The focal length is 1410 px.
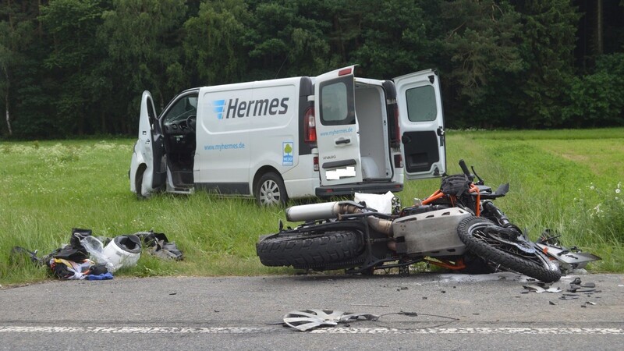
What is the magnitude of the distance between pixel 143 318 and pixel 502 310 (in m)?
2.57

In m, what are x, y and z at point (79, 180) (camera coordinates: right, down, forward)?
(-6.32, 0.14, 38.34)

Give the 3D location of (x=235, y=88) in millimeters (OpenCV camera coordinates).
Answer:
(-1284, -1468, 23844)

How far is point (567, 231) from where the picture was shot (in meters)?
15.7

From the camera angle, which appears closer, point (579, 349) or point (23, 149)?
point (579, 349)

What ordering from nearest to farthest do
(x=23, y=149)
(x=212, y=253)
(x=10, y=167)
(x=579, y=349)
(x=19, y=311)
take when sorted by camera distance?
(x=579, y=349) → (x=19, y=311) → (x=212, y=253) → (x=10, y=167) → (x=23, y=149)

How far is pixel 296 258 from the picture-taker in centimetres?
1274

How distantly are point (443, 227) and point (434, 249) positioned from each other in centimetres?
23

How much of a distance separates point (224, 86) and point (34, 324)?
1486 centimetres

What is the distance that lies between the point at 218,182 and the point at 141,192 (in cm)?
289

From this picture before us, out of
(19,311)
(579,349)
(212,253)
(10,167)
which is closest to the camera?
(579,349)

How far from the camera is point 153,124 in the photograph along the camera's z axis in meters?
25.4

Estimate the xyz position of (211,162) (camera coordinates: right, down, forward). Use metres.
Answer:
(-1.73, -0.22, 24.44)

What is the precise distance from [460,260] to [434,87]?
1209 centimetres

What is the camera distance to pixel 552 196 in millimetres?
20547

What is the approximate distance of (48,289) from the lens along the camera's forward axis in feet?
41.9

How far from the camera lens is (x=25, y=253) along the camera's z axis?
14742 mm

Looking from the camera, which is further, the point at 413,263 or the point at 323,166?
the point at 323,166

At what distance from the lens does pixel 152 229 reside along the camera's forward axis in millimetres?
17062

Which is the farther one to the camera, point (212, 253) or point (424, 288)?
point (212, 253)

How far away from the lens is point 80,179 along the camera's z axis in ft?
127

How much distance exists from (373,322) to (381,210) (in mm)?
4461

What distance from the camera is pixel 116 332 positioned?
9.43m
